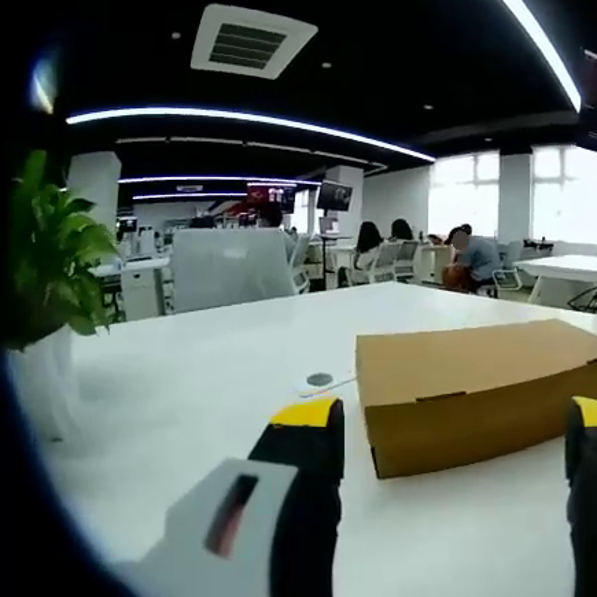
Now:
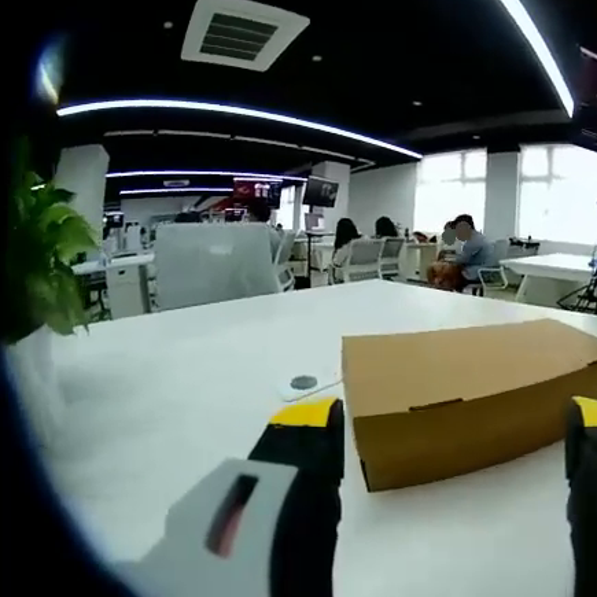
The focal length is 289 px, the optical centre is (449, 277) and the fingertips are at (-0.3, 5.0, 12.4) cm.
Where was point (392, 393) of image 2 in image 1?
[401, 386]
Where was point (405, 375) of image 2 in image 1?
[416, 371]
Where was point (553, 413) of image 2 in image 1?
[556, 408]
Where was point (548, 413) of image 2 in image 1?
[551, 407]
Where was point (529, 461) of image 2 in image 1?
[532, 454]
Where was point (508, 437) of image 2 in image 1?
[511, 429]
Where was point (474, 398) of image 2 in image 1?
[476, 391]
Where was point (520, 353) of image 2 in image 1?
[525, 351]
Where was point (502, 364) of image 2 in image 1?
[507, 361]
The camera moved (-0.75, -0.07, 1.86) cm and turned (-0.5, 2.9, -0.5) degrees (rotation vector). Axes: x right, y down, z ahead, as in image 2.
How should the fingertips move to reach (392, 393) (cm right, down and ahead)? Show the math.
Same point in image 1: (401, 386)
Lens distortion: small
Without the rotation = (401, 386) rotated by (0.5, -2.9, 0.5) degrees = (385, 384)
Disparity in y = 384 - 393 = -9 px, too small to triangulate
Estimated depth: about 20.3 cm
Right of the camera: about -4.3 cm
Down from the camera: about 8.8 cm
Offset = (right, down, depth) - fingertips = (-4.3, 8.8, 20.3) - (-0.3, 5.0, 12.4) = (-4.0, 3.8, 7.9) cm
Between the fingers? no
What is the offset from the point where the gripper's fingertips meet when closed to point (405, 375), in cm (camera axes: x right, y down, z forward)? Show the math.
Same point in image 1: (416, 371)
Lens distortion: small
Without the rotation = (416, 371) rotated by (0.5, -2.9, 0.5) degrees = (400, 369)
Disparity in y = 369 - 375 = -6 px, too small to triangulate
Estimated depth: about 23.3 cm
Right of the camera: about -3.7 cm
Down from the camera: about 8.3 cm
Offset = (right, down, depth) - fingertips = (-3.7, 8.3, 23.3) - (-0.3, 5.0, 12.4) = (-3.4, 3.3, 10.9) cm
Between the fingers? no
